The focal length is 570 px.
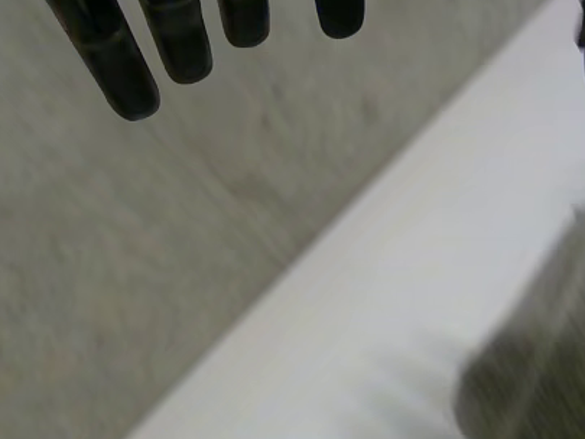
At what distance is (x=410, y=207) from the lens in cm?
57.1

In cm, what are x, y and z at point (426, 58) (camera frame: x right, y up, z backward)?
(17.9, 21.5, -74.5)

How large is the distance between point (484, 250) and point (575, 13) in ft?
1.42

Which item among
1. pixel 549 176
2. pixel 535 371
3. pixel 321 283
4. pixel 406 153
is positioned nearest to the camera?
pixel 535 371

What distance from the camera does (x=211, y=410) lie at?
544mm

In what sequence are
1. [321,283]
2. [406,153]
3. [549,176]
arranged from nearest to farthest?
1. [549,176]
2. [321,283]
3. [406,153]

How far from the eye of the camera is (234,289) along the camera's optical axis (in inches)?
27.00

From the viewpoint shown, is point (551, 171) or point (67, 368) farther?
point (67, 368)

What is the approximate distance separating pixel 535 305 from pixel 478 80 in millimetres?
497

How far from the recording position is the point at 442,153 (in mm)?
626

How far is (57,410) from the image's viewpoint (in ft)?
2.08

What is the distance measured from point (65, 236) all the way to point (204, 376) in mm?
211

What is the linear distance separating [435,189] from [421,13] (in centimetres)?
30.4

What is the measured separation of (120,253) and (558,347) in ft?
1.60

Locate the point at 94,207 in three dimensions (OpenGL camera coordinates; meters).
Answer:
(-0.211, 0.013, -0.634)

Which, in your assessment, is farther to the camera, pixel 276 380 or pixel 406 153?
pixel 406 153

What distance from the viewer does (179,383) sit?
0.67 metres

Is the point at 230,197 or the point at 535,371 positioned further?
the point at 230,197

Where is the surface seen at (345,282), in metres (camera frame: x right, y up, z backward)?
(0.052, -0.061, -0.544)

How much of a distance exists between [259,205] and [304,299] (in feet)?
0.49

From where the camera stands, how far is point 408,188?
2.024 feet

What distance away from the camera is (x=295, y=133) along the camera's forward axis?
0.70 m

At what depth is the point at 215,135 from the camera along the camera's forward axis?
669 mm
